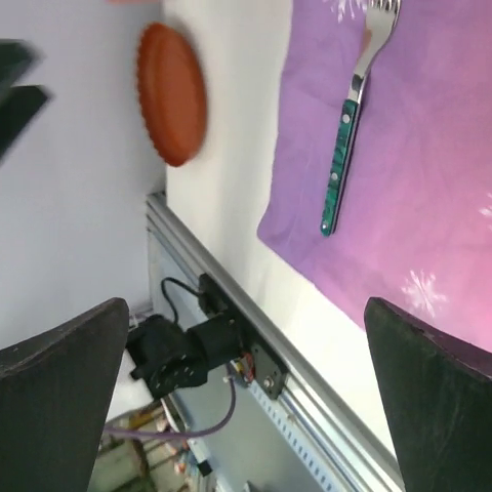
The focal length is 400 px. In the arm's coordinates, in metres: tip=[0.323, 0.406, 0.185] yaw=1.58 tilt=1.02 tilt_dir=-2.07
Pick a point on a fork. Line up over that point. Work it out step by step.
Fork: at (382, 30)
Spot straight below the gripper: (472, 217)
Gap right in the picture ≈ -0.080 m
Gap up in the picture ≈ 0.101 m
Picture right, in the arm's axes = (cos(yaw), sin(yaw)) = (cos(1.58), sin(1.58)) = (-0.009, 1.000)
Picture up, in the arm's axes = (-sin(yaw), cos(yaw)) = (-1.000, -0.009)
Move = gap right × picture right + gap up × picture up = -0.080 × (-0.009, 1.000) + 0.101 × (-1.000, -0.009) = (-0.100, -0.081) m
Target = tip + move = (0.323, 0.406) + (-0.100, -0.081) = (0.223, 0.325) m
Length of the move = √((-0.100)² + (-0.081)²) = 0.129 m
Lined up before moving (within 0.02 m)? 0.129 ≥ 0.02, so no
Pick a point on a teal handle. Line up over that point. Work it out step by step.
Teal handle: at (351, 108)
Spot straight below the gripper: (472, 217)
Gap right in the picture ≈ -0.096 m
Gap up in the picture ≈ 0.053 m
Picture right, in the arm's axes = (cos(yaw), sin(yaw)) = (cos(1.58), sin(1.58)) = (-0.009, 1.000)
Picture up, in the arm's axes = (-sin(yaw), cos(yaw)) = (-1.000, -0.009)
Move = gap right × picture right + gap up × picture up = -0.096 × (-0.009, 1.000) + 0.053 × (-1.000, -0.009) = (-0.052, -0.096) m
Target = tip + move = (0.323, 0.406) + (-0.052, -0.096) = (0.271, 0.310) m
Length of the move = √((-0.052)² + (-0.096)²) = 0.109 m
Lined up before moving (within 0.02 m)? 0.109 ≥ 0.02, so no
